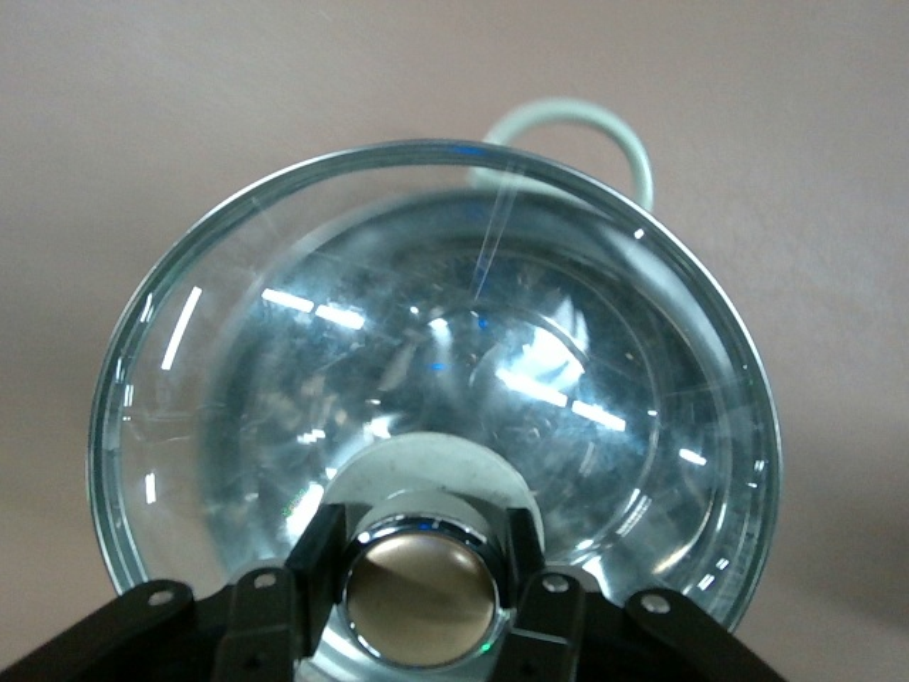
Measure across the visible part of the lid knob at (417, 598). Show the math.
Real span ≈ 3.9 cm
Opposite edges: (346, 603), (496, 594)
Apparent span = √((496 - 346)² + (603 - 594)²) = 150 px
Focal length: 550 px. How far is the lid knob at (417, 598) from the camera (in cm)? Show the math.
Depth = focal length · real span / apparent span = 550 · 3.9 / 150 = 14.3 cm
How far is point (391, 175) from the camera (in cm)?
19.2
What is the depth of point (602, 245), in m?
0.19
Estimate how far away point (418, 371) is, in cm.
22.9
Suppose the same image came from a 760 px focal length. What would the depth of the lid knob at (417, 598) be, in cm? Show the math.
Depth = focal length · real span / apparent span = 760 · 3.9 / 150 = 19.8 cm
